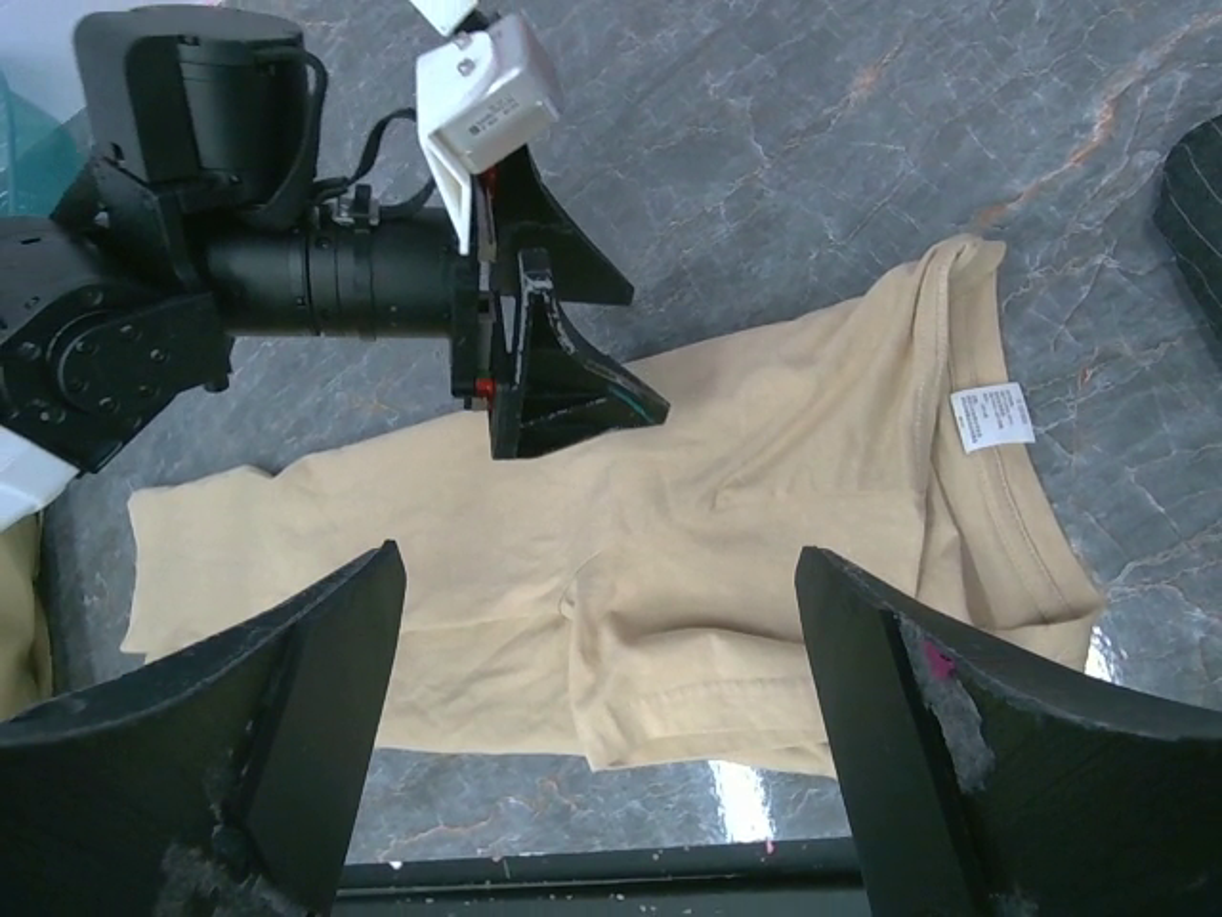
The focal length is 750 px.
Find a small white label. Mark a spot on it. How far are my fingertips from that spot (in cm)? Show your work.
Where the fingertips would meet: at (597, 564), depth ≈ 14.9 cm
Small white label: at (990, 415), depth ≈ 33.7 cm
Forward = object depth − fingertip depth = 33.7 − 14.9 = 18.8 cm
Right of the fingertips ≈ 17.6 cm
Down from the fingertips ≈ -4.1 cm
Distance = √(forward² + right² + down²) = √(18.8² + 17.6² + (-4.1)²) = 26.1 cm
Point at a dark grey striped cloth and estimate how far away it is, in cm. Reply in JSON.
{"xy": [1190, 195], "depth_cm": 29.6}
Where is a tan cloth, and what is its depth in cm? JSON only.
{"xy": [600, 612], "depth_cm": 40.2}
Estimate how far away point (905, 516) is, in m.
0.344
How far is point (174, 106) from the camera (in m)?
0.242
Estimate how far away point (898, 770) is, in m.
0.099
